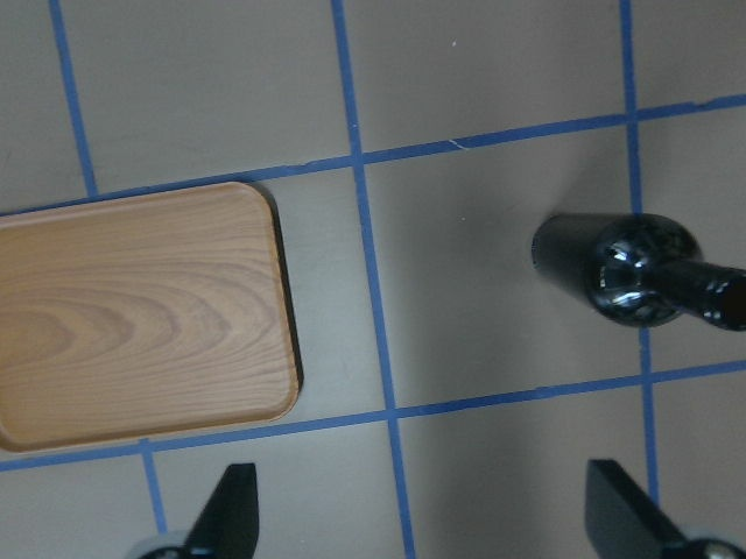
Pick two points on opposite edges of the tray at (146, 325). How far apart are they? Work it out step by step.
True span ≈ 22.6 cm
Edge pixels: (122, 200), (152, 433)
Apparent span = √((152 − 122)² + (433 − 200)²) = 235 px
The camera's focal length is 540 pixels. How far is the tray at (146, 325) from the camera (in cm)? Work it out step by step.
Depth = focal length × true span / apparent span = 540 × 22.6 / 235 = 51.9 cm
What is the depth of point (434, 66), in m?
0.47
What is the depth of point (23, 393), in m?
0.53
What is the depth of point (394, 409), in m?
0.52
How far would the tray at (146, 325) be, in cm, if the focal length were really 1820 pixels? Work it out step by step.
Depth = focal length × true span / apparent span = 1820 × 22.6 / 235 = 175.0 cm
